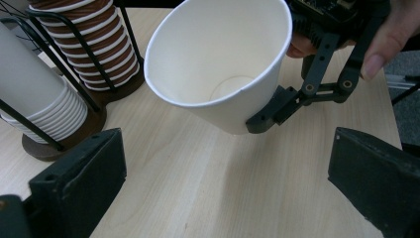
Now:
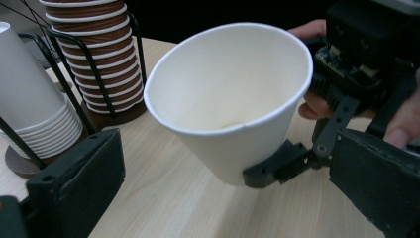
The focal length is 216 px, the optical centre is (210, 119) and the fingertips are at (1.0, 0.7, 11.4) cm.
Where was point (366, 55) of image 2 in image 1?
out of view
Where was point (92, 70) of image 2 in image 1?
[83, 48]
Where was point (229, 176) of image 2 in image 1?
[234, 128]
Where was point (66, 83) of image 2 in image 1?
[63, 66]
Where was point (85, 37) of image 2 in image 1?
[67, 12]
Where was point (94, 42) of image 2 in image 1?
[78, 16]
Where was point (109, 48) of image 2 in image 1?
[94, 20]
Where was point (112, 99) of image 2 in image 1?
[109, 74]
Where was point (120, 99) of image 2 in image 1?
[117, 73]
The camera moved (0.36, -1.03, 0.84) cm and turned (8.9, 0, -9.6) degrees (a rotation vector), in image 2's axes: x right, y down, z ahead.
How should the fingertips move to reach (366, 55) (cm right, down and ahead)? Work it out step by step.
Match in image 1: out of view, so can't triangulate
Estimated depth ~ 13.1 cm
Right of the camera = (x - centre x) * depth / focal length = (366 - 210) * 13.1 / 216 = 9.5 cm
Down from the camera = (y - centre y) * depth / focal length = (55 - 119) * 13.1 / 216 = -3.9 cm
Offset = (right, down, depth) - fingertips = (9.5, -3.9, 13.1) - (1.0, 0.7, 11.4) = (8.5, -4.6, 1.7) cm
Between the fingers? no
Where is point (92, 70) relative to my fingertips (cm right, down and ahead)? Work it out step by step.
Match in image 1: (83, 48)
Lens distortion: small
With the camera's turn undone = (83, 48) rotated by (-8.9, 0, 9.6) degrees = (99, 65)
Shift in x = 99 - 92 = 7 px, too small to triangulate
Estimated depth ~ 25.2 cm
Right of the camera = (x - centre x) * depth / focal length = (92 - 210) * 25.2 / 216 = -13.8 cm
Down from the camera = (y - centre y) * depth / focal length = (70 - 119) * 25.2 / 216 = -5.7 cm
Offset = (right, down, depth) - fingertips = (-13.8, -5.7, 25.2) - (1.0, 0.7, 11.4) = (-14.8, -6.4, 13.8) cm
Between the fingers? no
